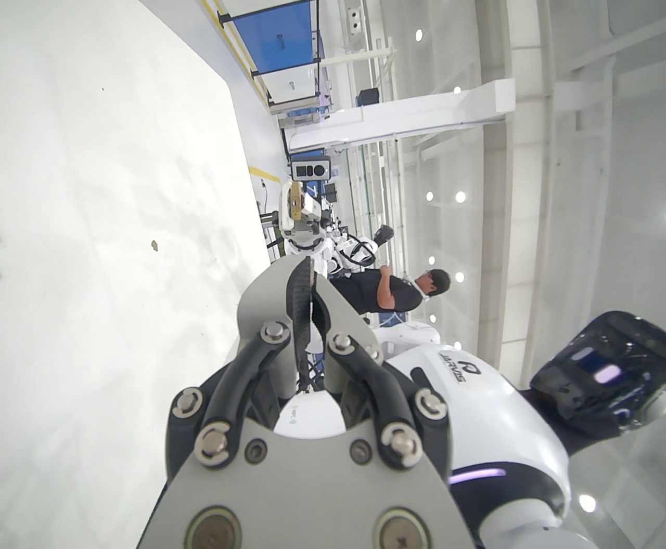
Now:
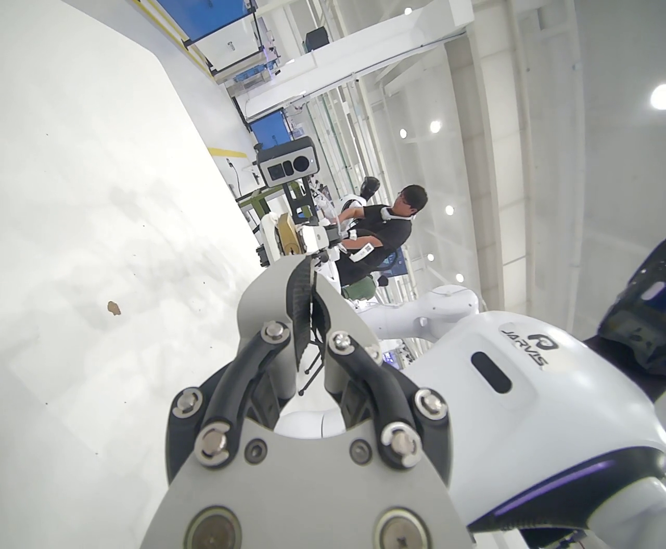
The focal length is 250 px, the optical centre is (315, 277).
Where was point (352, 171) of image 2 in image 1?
[374, 218]
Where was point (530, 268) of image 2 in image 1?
[528, 351]
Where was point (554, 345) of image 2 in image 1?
[478, 371]
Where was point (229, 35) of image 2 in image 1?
[292, 75]
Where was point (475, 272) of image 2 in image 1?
[473, 343]
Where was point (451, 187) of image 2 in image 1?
[465, 256]
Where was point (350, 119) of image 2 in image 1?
[383, 173]
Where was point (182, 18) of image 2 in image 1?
[255, 52]
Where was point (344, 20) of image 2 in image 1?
[397, 86]
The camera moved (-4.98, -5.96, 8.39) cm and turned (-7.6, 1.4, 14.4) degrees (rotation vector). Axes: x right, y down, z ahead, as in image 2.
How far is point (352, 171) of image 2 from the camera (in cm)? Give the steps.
Match in image 1: (374, 218)
Lens distortion: small
Corrected for the turn = (374, 218) rotated by (7.6, -1.4, -14.4) degrees = (349, 170)
Parallax in x = 349 - 352 = -3 px, too small to triangulate
Depth by eye ~ 566.5 cm
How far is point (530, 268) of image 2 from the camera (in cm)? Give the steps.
Match in image 1: (528, 351)
Lens distortion: too large to triangulate
Depth by eye ~ 373.2 cm
